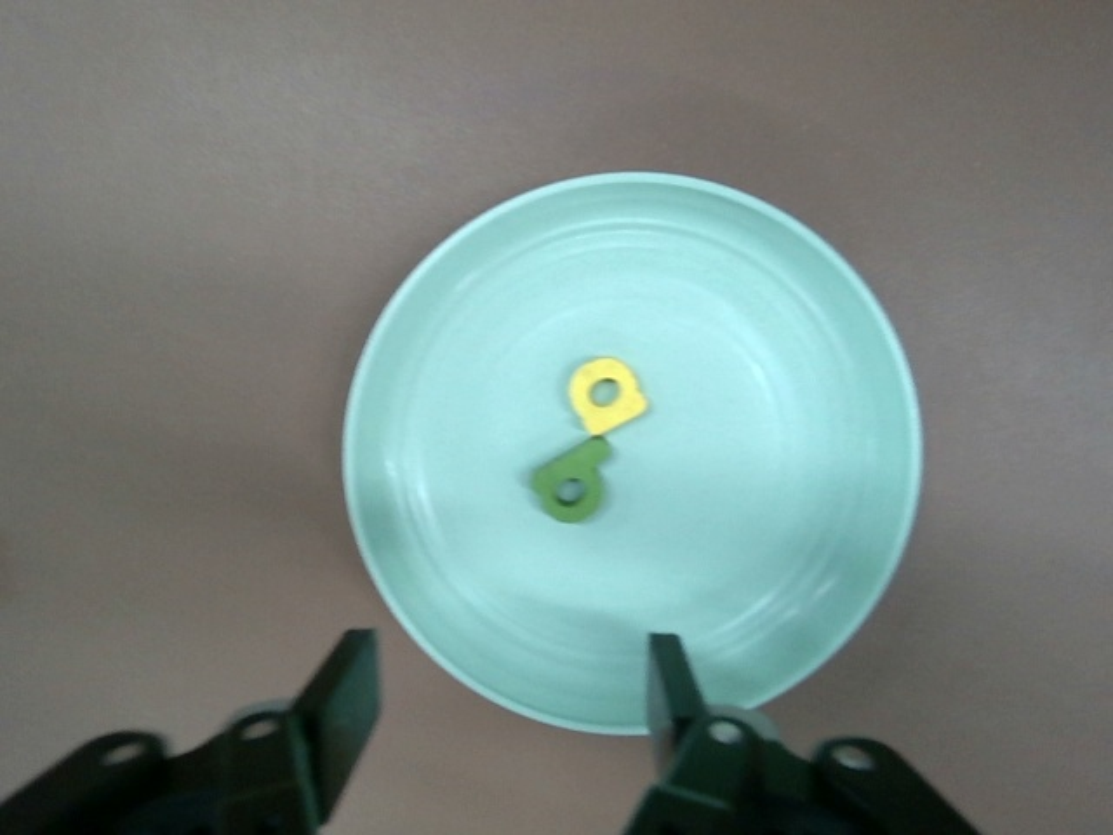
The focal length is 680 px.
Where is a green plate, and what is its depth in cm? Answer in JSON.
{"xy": [748, 531], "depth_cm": 25.2}
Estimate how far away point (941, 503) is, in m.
0.258
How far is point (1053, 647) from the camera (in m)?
0.265
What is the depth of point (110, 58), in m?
0.244
